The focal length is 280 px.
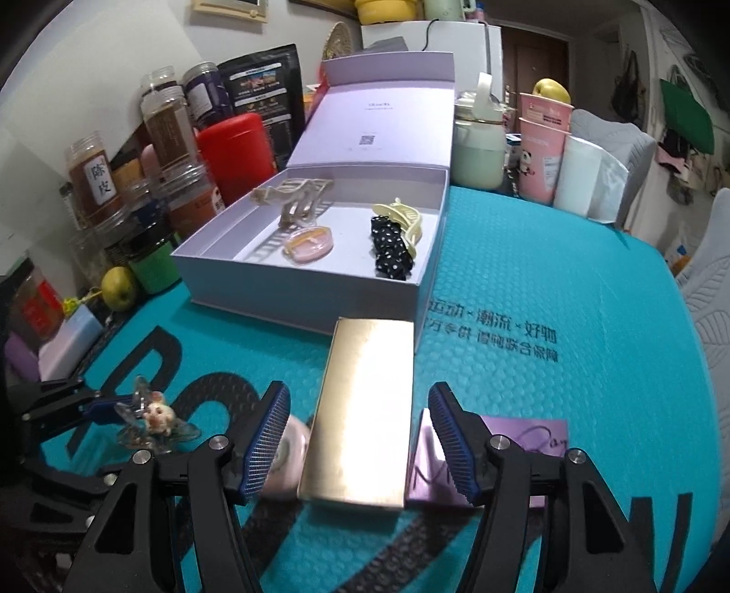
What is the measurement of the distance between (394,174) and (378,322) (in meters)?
0.24

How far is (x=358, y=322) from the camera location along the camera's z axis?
158 mm

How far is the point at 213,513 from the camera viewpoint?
1.84 inches

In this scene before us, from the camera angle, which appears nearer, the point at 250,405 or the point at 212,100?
the point at 250,405

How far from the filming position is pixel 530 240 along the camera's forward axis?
0.27 metres

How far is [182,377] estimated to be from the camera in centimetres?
18.7

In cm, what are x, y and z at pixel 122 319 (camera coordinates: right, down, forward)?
(-28.7, 1.0, 25.0)

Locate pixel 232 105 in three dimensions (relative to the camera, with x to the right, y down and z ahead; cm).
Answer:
(-20.4, -33.2, 32.7)

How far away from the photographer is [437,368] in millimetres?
176

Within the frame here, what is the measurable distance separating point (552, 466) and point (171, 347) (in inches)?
10.74

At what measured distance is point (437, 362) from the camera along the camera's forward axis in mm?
179

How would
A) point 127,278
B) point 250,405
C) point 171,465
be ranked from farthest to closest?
point 127,278 → point 250,405 → point 171,465

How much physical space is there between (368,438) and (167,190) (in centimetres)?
33.5

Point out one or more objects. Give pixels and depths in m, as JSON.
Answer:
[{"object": "gold box", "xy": [361, 411], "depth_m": 0.121}, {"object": "shiny purple card", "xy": [525, 438], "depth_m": 0.118}]

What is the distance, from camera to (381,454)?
0.348 ft

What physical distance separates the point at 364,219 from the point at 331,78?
321mm

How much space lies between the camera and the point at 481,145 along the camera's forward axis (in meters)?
0.33

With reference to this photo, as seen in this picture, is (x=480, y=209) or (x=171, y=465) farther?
(x=480, y=209)
